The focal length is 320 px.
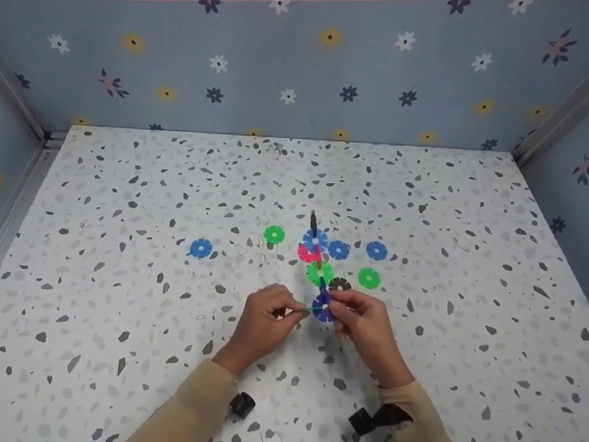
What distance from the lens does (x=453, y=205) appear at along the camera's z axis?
754 mm

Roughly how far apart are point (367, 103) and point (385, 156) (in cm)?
13.8

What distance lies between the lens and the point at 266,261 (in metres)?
0.616

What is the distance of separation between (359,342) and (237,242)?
11.68 inches

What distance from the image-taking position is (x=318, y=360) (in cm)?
53.0

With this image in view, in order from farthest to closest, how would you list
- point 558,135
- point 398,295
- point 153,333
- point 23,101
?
point 558,135 → point 23,101 → point 398,295 → point 153,333

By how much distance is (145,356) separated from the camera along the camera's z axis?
49.5cm

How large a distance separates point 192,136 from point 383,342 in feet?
2.024

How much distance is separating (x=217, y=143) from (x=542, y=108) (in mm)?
736

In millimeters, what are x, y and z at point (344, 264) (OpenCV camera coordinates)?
(95, 84, 635)

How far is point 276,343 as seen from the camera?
44.9cm

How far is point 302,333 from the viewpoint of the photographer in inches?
21.69

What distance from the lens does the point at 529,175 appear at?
86.0cm

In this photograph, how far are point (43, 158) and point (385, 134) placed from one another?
2.683 feet

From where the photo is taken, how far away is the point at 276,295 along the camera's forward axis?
0.456 metres

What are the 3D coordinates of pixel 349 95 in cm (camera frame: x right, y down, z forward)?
(11.8, -27.7, 72.8)

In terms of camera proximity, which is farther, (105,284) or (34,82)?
(34,82)

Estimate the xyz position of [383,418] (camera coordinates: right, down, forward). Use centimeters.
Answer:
(11.3, 25.2, 42.1)

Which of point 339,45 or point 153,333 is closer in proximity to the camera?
point 153,333

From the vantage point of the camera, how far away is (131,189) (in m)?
0.666

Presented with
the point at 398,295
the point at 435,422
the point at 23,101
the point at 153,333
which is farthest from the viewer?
the point at 23,101

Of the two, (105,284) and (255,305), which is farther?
(105,284)

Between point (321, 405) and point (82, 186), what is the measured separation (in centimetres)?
62.7
